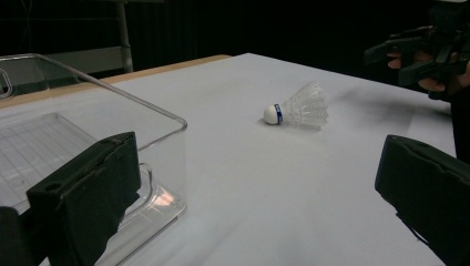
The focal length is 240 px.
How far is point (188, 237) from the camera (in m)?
0.174
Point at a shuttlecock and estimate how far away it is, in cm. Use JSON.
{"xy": [300, 111], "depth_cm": 32.1}
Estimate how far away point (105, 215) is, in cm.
7.1
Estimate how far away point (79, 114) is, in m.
0.269
